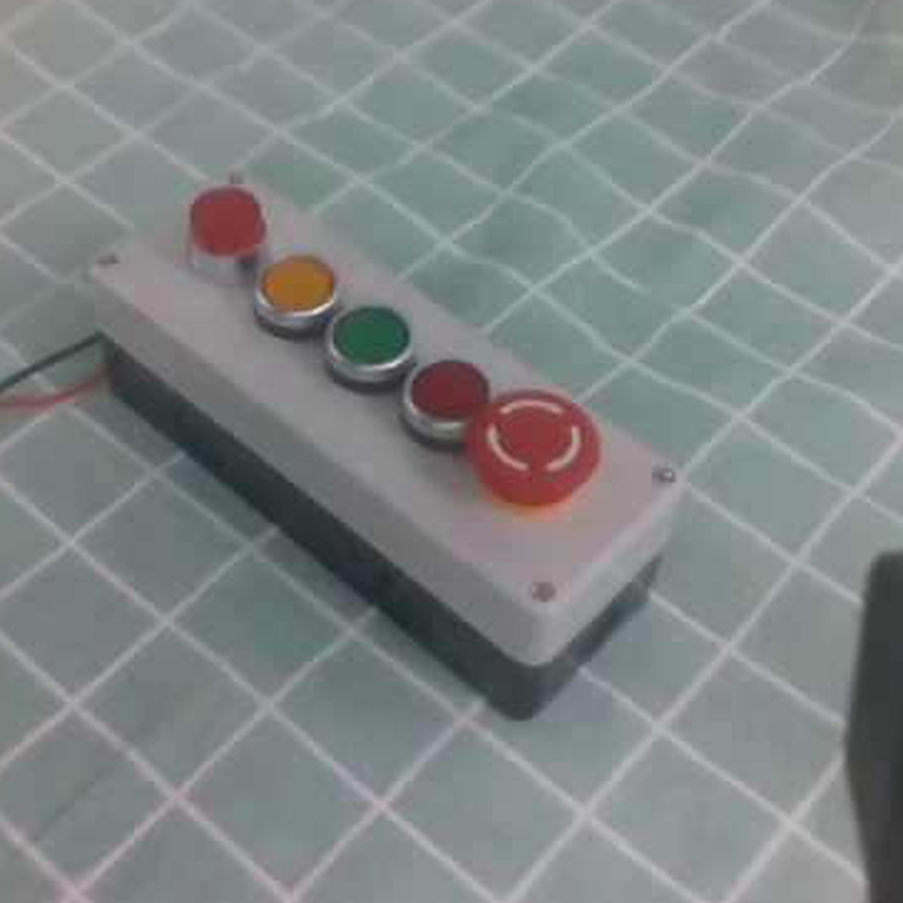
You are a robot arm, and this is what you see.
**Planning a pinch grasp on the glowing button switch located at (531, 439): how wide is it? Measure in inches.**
1.5

